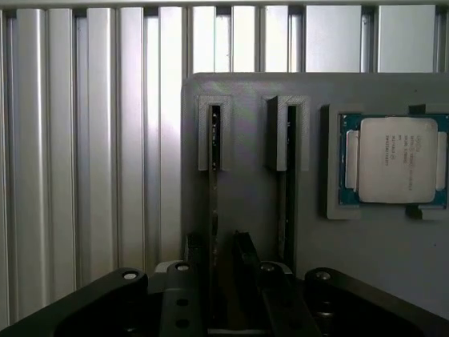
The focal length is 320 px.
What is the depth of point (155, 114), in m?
0.179
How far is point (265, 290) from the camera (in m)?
0.091
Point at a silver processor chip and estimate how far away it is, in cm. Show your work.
Pixel: (398, 146)
Edges: (396, 202), (399, 116)
Size in pixels = √((399 - 396)² + (202 - 116)²) = 86 px
Actual size ≈ 4.2 cm
Distance = focal length · actual size / size in pixels = 320 · 4.2 / 86 = 15.6 cm
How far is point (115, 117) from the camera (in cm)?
18.1
